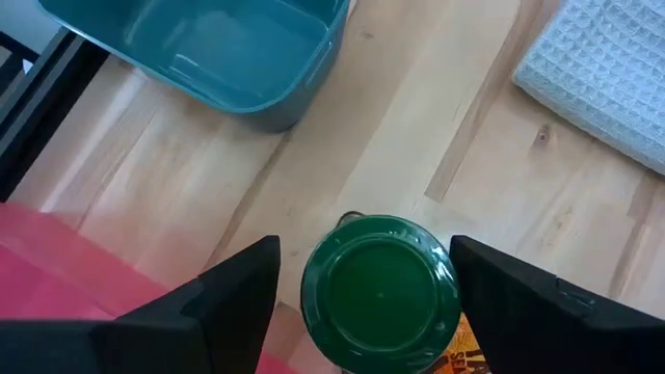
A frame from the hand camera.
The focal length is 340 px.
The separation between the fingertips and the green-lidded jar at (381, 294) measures 2.1 centimeters.
